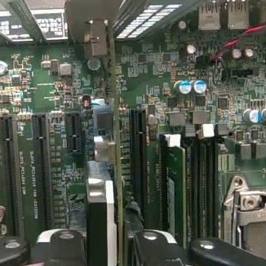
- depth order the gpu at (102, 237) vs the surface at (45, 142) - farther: The surface at (45, 142)
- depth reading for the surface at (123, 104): 8.1 inches
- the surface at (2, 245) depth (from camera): 3.8 inches
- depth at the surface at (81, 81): 7.9 inches
